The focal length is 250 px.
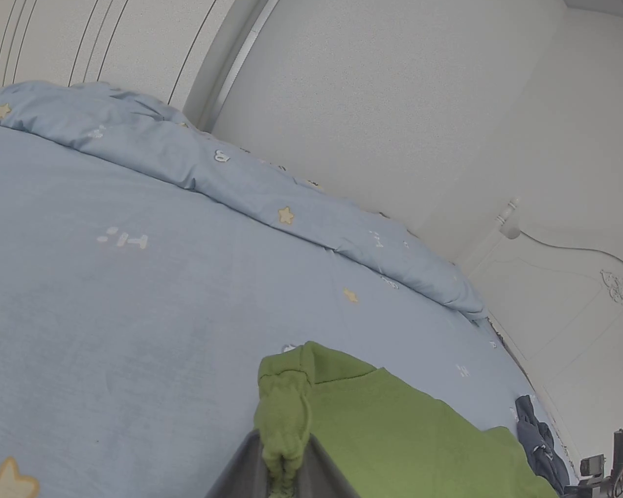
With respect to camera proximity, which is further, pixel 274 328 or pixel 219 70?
pixel 219 70

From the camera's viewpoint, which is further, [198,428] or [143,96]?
[143,96]

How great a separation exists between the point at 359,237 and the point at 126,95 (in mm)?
662

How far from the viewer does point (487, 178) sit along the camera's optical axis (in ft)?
4.871

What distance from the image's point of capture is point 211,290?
0.234 m

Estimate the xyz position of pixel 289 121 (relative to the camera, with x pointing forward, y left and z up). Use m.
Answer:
(1.340, 0.103, 0.696)

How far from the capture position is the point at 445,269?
2.575 ft

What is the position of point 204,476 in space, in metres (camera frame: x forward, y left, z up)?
(0.097, 0.057, -0.126)

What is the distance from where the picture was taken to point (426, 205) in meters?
1.788

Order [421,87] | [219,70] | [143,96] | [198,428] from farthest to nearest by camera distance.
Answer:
[421,87] → [219,70] → [143,96] → [198,428]

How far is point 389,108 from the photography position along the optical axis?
140.8cm

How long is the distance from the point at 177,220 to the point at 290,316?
192 mm

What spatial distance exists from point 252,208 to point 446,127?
1629mm

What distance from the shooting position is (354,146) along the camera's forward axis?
1.482 m

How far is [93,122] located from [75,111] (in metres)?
0.056

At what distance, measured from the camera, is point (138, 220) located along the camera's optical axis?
0.258 metres

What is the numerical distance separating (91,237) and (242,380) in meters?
0.202

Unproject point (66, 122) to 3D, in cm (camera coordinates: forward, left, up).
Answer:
(30.5, 40.8, 24.9)

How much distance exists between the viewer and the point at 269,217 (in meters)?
0.452

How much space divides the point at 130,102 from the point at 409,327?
0.783 m

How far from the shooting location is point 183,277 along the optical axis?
0.227 m

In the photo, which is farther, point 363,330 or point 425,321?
point 425,321

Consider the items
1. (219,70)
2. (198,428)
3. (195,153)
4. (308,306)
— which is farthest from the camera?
(219,70)
